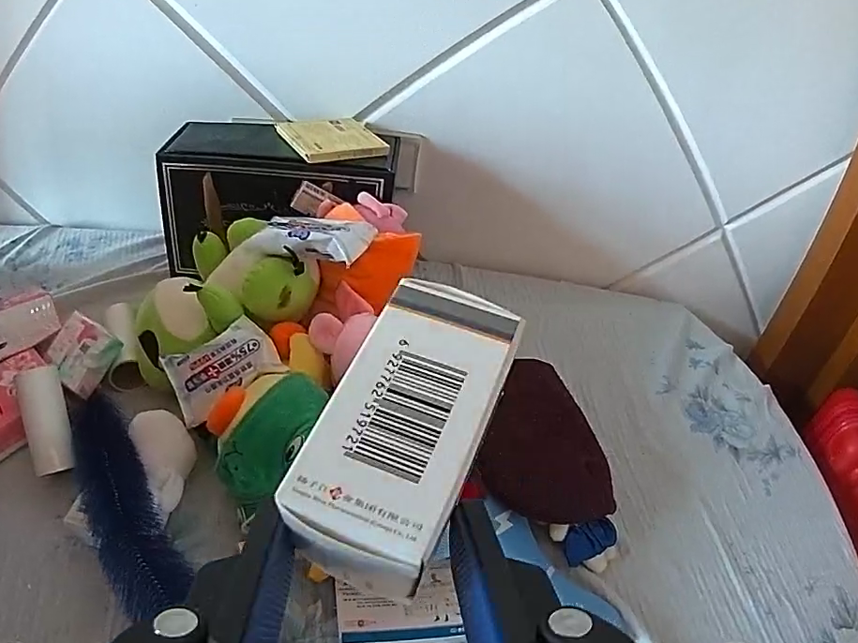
Which is nearest the camera out of the barcode at (401, 428) and the blue fuzzy stick at (145, 568)? Answer: barcode
Which is nearest the camera out of the black box and the pink pig at (338, 336)? Answer: pink pig
I need the width of the barcode at (401, 428). Give it in cm. Answer: 1.5
